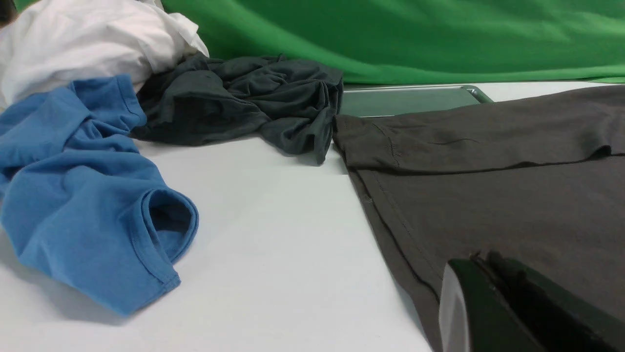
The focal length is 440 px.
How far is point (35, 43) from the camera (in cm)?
45.4
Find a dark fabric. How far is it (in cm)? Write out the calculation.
Pixel: (218, 99)
Endpoints: (142, 88), (335, 114)
Span in the image = sqrt((335 - 142)**2 + (114 - 88)**2) = 195 px
Real span ~ 23.1 cm
Depth = focal length * real span / span in the image = 440 * 23.1 / 195 = 52.1 cm
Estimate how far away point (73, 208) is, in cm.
31.3
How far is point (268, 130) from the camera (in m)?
0.506
